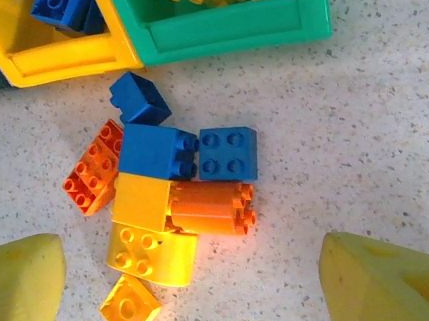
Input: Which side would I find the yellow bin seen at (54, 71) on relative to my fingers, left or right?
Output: left
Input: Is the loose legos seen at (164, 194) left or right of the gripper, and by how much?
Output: left 15 mm
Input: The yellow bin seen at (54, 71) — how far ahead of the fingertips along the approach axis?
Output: roughly 203 mm
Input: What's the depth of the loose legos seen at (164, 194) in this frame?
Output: roughly 235 mm
